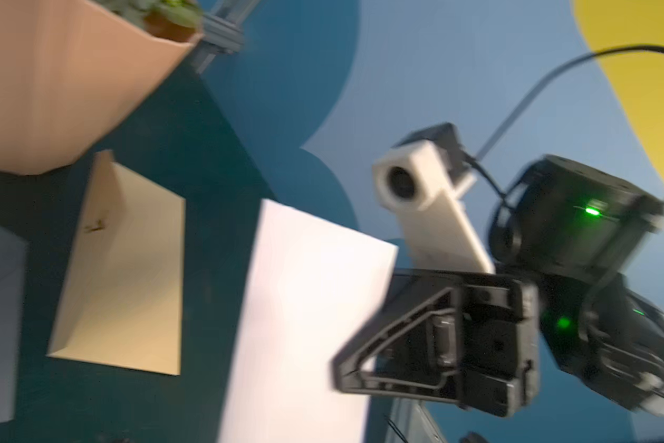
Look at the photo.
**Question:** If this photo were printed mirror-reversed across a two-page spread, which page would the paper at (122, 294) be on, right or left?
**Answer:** right

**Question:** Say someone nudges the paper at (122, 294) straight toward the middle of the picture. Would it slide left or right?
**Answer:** right

